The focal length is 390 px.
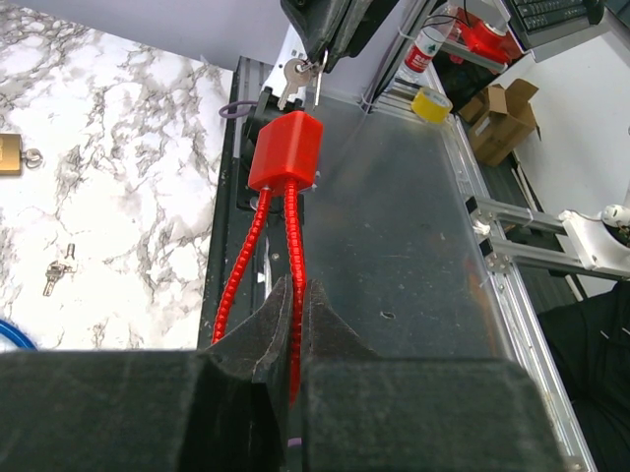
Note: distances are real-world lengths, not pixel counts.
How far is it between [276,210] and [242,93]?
29.5 cm

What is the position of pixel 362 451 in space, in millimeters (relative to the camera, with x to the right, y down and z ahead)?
(3, 16, 29)

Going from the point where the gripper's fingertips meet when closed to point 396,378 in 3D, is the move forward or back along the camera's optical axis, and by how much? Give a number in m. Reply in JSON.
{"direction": "back", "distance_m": 0.117}

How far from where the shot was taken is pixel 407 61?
1039mm

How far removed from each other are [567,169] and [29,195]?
8.478 ft

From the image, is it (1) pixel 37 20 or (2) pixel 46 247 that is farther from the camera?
(1) pixel 37 20

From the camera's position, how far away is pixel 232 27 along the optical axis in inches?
30.40

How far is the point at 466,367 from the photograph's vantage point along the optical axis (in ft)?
0.109

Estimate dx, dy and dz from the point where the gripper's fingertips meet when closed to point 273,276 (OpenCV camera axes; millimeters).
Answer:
(-59, 34, 416)

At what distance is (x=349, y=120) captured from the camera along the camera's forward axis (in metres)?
0.853

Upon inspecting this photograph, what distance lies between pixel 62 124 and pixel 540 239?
38.14 inches

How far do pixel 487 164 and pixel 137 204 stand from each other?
2.555 m

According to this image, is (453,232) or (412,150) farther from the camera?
(412,150)

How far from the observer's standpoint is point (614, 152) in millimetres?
2011

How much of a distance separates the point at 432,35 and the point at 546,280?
1660 mm

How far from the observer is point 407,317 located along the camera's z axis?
618mm

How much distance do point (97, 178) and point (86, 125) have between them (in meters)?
0.107

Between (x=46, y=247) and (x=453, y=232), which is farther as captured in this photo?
(x=453, y=232)

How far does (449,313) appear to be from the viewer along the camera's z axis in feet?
2.149

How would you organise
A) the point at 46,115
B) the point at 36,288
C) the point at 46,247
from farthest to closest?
the point at 46,115 > the point at 46,247 > the point at 36,288

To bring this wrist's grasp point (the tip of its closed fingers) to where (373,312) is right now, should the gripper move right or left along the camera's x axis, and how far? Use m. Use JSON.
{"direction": "right", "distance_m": 0.093}

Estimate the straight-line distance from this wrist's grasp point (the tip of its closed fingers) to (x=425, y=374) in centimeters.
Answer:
11.8

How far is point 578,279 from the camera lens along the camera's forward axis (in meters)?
2.148

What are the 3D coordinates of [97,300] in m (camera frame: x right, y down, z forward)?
(-0.265, 0.072, 0.461)

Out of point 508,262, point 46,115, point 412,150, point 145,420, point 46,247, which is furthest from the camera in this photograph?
point 412,150

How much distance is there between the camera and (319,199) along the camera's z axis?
68.7 centimetres

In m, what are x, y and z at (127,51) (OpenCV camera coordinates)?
(-0.356, -0.355, 0.714)
